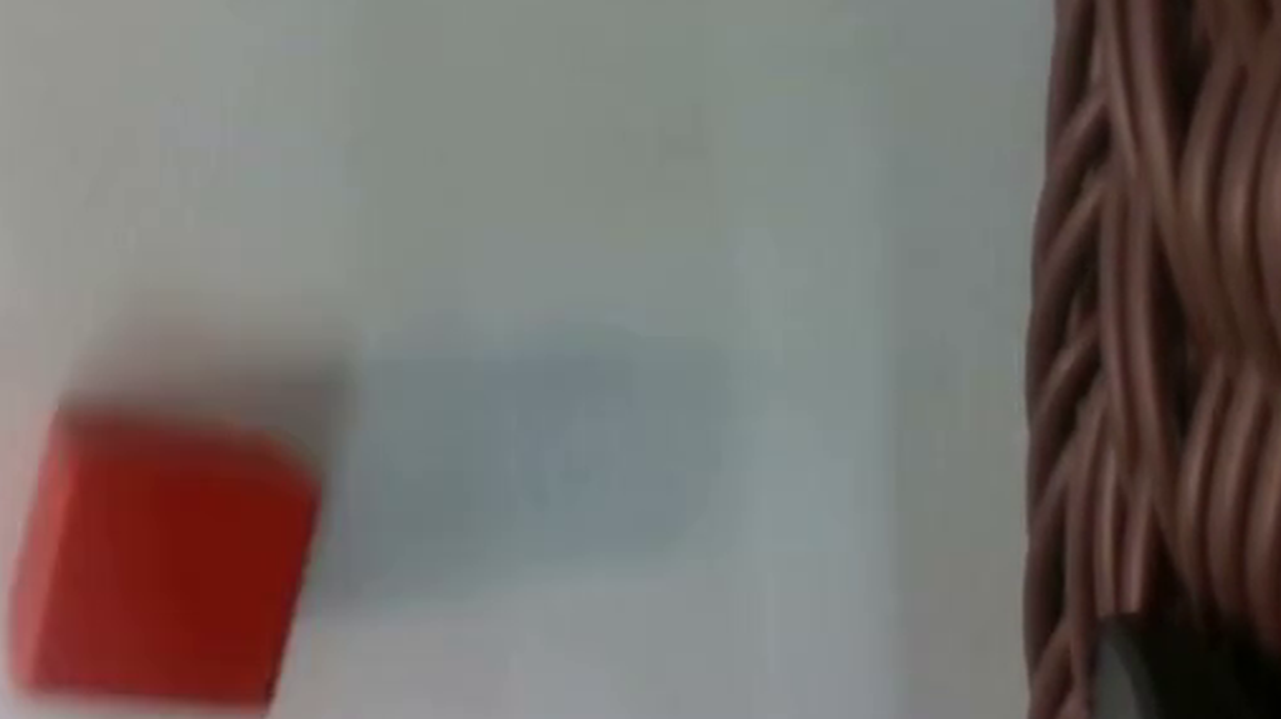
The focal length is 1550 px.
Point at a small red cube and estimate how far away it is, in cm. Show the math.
Position in the image: (163, 563)
Opposite edges: (24, 540), (303, 587)
Size in the image = sqrt((303 - 24)**2 + (587 - 540)**2) = 283 px
Real size ~ 3.4 cm
Depth = focal length * real size / size in the image = 1550 * 3.4 / 283 = 18.6 cm
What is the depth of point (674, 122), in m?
0.229
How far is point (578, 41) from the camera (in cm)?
22.1
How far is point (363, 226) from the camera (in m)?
0.211
